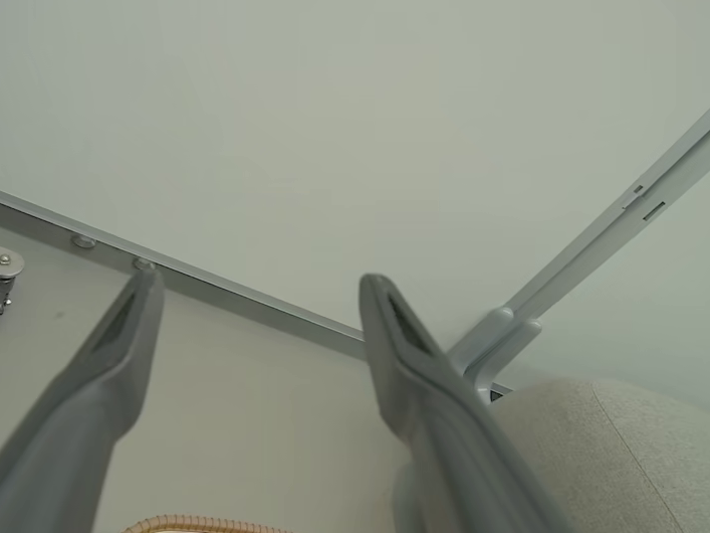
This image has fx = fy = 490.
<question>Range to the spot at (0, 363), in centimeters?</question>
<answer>53.3</answer>
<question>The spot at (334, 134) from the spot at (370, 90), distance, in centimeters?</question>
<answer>6.9</answer>
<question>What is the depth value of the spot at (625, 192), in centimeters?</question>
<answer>80.4</answer>
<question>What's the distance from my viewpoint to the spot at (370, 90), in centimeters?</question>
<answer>64.7</answer>
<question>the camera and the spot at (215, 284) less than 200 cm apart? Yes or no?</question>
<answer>yes</answer>
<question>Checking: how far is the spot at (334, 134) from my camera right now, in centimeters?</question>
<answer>67.2</answer>
